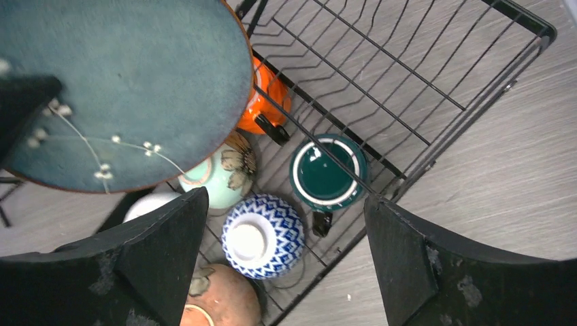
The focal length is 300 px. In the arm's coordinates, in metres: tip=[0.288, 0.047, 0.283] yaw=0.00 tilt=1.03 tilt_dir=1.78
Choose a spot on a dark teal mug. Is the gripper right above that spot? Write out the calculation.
Dark teal mug: at (326, 171)
Spot straight below the gripper: (338, 197)
Gap right in the picture ≈ -0.011 m
Gap up in the picture ≈ 0.027 m
Picture right, in the arm's axes = (cos(yaw), sin(yaw)) = (cos(0.00), sin(0.00)) = (1.000, 0.000)
Picture up, in the arm's axes = (-sin(yaw), cos(yaw)) = (0.000, 1.000)
Move = gap right * picture right + gap up * picture up = -0.011 * (1.000, 0.000) + 0.027 * (0.000, 1.000) = (-0.011, 0.027) m
Goal = tip + move = (0.288, 0.047) + (-0.011, 0.027) = (0.277, 0.074) m
Distance to move = sqrt((-0.011)^2 + 0.027^2) = 0.029 m
Lined up (within 0.02 m)? 0.029 >= 0.02, so no
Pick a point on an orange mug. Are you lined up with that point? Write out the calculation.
Orange mug: at (262, 102)
Spot straight below the gripper: (338, 197)
Gap right in the picture ≈ -0.086 m
Gap up in the picture ≈ 0.108 m
Picture right, in the arm's axes = (cos(yaw), sin(yaw)) = (cos(0.00), sin(0.00)) = (1.000, 0.000)
Picture up, in the arm's axes = (-sin(yaw), cos(yaw)) = (0.000, 1.000)
Move = gap right * picture right + gap up * picture up = -0.086 * (1.000, 0.000) + 0.108 * (0.000, 1.000) = (-0.086, 0.108) m
Goal = tip + move = (0.288, 0.047) + (-0.086, 0.108) = (0.202, 0.155) m
Distance to move = sqrt((-0.086)^2 + 0.108^2) = 0.138 m
Lined up (within 0.02 m)? 0.138 >= 0.02, so no
